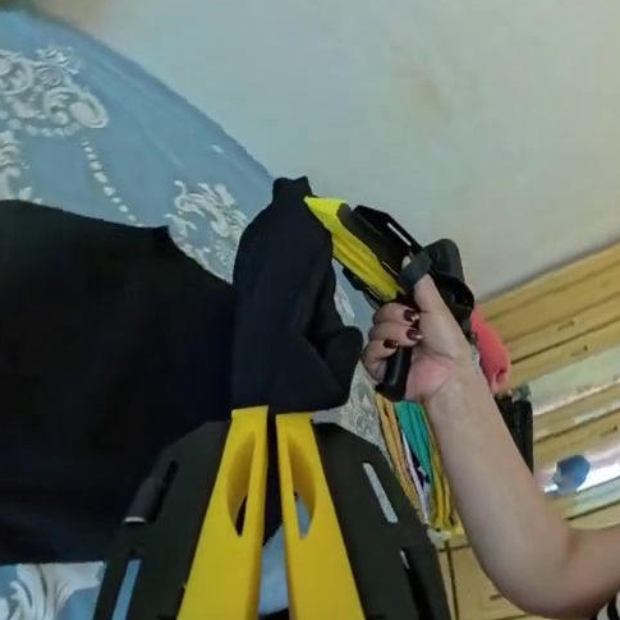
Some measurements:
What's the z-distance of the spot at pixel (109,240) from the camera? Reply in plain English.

The spot at pixel (109,240) lies at roughly 32.8 centimeters from the camera.

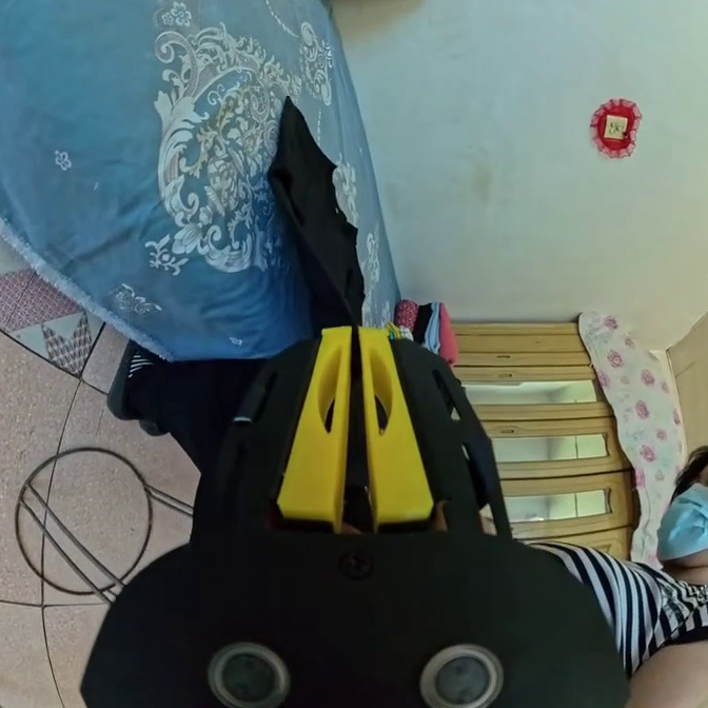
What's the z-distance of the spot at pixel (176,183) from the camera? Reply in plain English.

The spot at pixel (176,183) lies at roughly 23.7 centimeters from the camera.

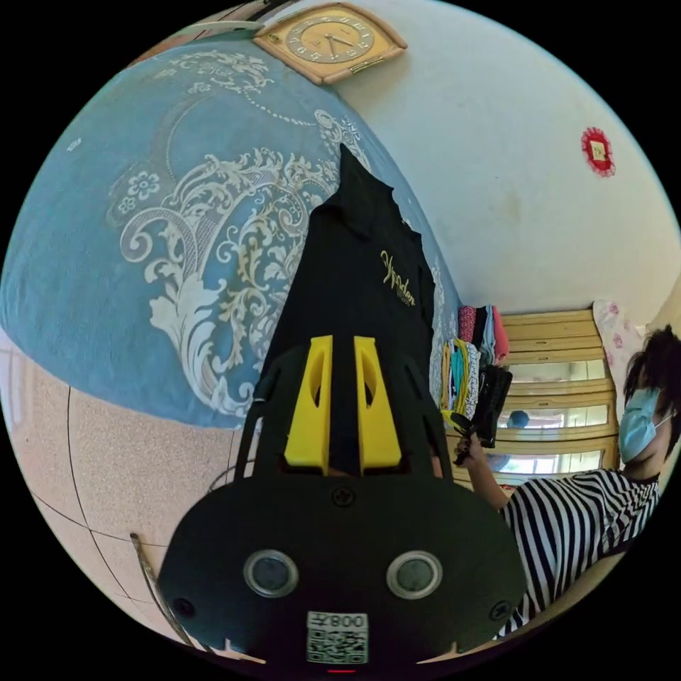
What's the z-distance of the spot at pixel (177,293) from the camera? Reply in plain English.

The spot at pixel (177,293) lies at roughly 14.0 centimeters from the camera.

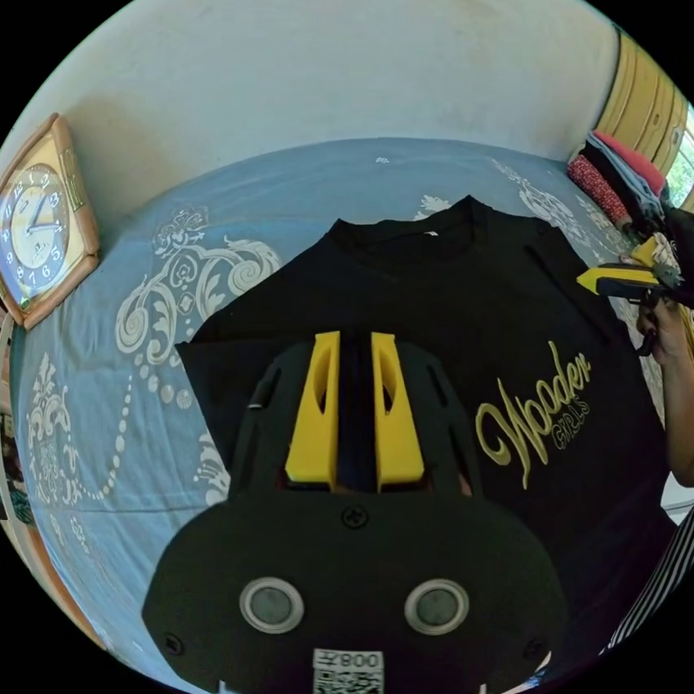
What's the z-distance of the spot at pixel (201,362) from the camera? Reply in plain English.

The spot at pixel (201,362) lies at roughly 19.0 centimeters from the camera.

